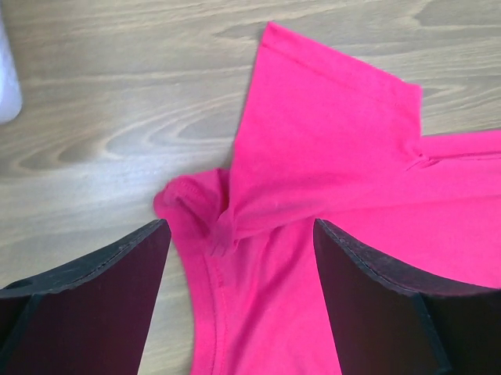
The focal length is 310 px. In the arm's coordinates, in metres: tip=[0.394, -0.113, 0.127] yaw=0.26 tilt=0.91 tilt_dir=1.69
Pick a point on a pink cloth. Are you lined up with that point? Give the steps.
Pink cloth: pixel (329, 146)
Where the gripper would land, going straight down: (227, 216)
Offset right in the picture ≈ 0.095 m
Offset up in the picture ≈ 0.058 m
Picture right, in the arm's axes = (cos(yaw), sin(yaw)) = (cos(0.26), sin(0.26)) = (0.966, 0.257)
Picture up, in the arm's axes = (-sin(yaw), cos(yaw)) = (-0.257, 0.966)
Move = offset right × picture right + offset up × picture up = 0.095 × (0.966, 0.257) + 0.058 × (-0.257, 0.966) = (0.077, 0.080) m
New position = tip + move = (0.394, -0.113) + (0.077, 0.080) = (0.471, -0.033) m
Length of the move = √(0.077² + 0.080²) = 0.111 m
Lined up (within 0.02 m)? 0.111 ≥ 0.02, so no
